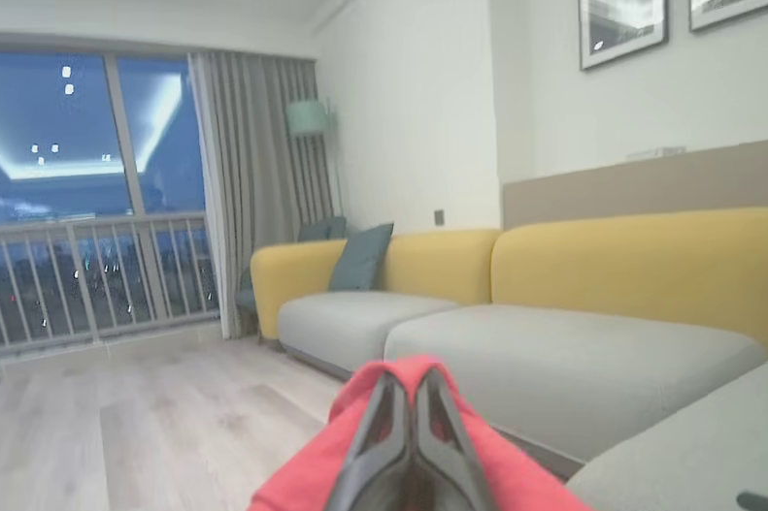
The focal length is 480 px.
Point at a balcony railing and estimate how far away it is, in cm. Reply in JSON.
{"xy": [89, 279], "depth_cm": 345.4}
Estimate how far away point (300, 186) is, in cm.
399.1
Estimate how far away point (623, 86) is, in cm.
220.9
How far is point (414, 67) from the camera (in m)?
2.996
